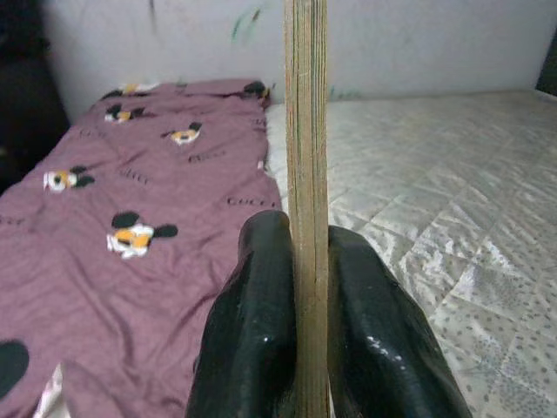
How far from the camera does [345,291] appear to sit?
0.068m

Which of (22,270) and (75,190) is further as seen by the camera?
(75,190)

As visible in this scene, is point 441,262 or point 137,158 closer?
point 441,262

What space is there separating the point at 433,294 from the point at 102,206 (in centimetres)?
64.1

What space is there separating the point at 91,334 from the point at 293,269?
1.596 ft

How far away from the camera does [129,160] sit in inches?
34.91

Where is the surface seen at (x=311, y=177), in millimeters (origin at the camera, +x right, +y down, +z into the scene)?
(7, -7, 79)

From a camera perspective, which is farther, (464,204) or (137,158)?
(137,158)

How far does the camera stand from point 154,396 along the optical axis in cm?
37.3

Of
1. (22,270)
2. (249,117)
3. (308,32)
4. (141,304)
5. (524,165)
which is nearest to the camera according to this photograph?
(308,32)

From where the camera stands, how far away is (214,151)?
35.67 inches

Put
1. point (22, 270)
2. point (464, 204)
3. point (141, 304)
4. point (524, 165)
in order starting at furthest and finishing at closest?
point (524, 165) > point (464, 204) > point (22, 270) > point (141, 304)

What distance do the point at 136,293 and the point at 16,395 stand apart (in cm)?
17.2

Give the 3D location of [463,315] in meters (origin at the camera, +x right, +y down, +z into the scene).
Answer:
(0.257, 0.149, 0.495)

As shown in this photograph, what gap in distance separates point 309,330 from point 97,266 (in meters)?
0.590

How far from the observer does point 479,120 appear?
1129mm

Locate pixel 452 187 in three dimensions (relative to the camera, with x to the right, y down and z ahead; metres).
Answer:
(0.382, -0.048, 0.787)

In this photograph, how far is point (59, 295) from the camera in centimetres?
52.9

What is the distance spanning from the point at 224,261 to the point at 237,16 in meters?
0.938

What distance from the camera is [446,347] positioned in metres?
0.456

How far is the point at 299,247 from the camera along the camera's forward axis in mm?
79

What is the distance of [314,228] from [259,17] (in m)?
1.275

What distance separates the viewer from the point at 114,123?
1.072 m
